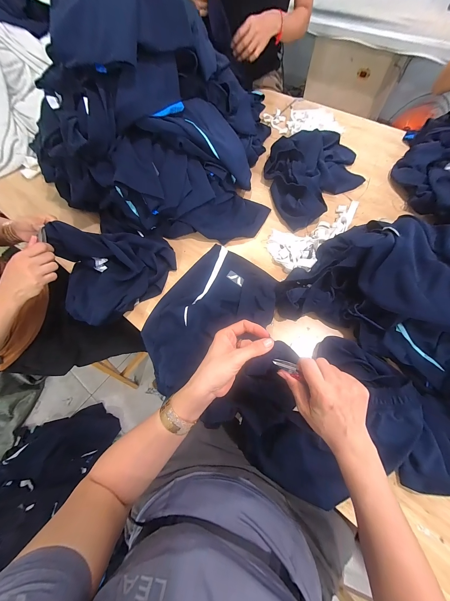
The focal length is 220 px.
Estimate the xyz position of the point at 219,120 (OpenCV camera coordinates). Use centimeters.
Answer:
(-1.6, -55.2, 66.5)

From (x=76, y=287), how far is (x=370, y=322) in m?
0.707

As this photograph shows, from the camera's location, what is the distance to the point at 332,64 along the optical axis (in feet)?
4.619

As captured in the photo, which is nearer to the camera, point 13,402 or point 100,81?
point 100,81

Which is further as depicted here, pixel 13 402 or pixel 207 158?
pixel 13 402

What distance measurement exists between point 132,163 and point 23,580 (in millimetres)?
705

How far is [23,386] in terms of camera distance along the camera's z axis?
1.175 meters

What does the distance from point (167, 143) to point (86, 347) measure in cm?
62.3

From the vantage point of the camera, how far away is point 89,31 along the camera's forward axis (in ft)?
1.517

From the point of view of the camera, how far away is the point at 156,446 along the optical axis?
0.927 ft

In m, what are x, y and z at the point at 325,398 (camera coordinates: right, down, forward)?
(0.121, 0.118, 0.260)

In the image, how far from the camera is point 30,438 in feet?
3.463

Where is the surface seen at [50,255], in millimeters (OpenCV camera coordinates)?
(-352, -91, 437)

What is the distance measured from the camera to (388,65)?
1303 mm

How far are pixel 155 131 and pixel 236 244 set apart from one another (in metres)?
0.346

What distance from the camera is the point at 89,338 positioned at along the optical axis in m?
0.662

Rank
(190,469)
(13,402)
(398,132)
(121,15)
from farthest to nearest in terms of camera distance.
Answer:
(13,402) → (398,132) → (121,15) → (190,469)

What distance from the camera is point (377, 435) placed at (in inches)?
15.78

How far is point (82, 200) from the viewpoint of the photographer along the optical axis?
2.162ft

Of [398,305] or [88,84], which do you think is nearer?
[398,305]

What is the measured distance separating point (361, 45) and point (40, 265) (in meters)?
2.064

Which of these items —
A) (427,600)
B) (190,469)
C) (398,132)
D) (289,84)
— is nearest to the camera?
(427,600)

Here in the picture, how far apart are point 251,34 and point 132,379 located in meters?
1.568
